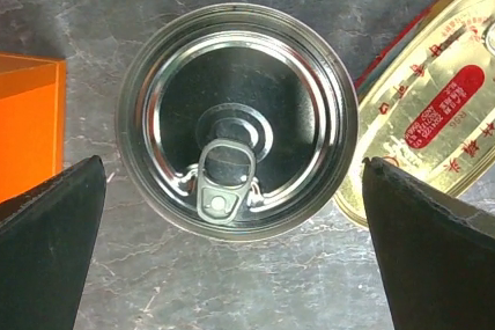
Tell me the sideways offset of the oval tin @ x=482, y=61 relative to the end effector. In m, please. 0.122 m right.
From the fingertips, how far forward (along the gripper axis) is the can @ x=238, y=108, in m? 0.024 m.
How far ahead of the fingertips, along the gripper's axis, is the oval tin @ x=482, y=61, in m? 0.078 m.
